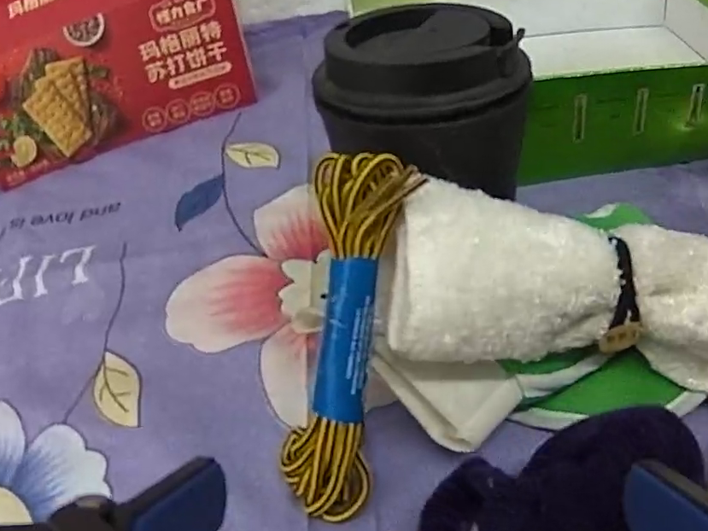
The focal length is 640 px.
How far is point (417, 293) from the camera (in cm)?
19.2
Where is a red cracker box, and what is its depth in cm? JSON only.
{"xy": [97, 51], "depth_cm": 39.1}
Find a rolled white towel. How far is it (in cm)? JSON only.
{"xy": [548, 289], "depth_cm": 20.4}
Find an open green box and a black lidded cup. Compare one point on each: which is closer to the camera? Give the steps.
Open green box: at (617, 119), depth ≈ 33.5 cm
Black lidded cup: at (426, 93), depth ≈ 21.3 cm
Depths: 21.3 < 33.5
Closer: black lidded cup
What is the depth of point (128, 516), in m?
0.095
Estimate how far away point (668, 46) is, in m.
0.479
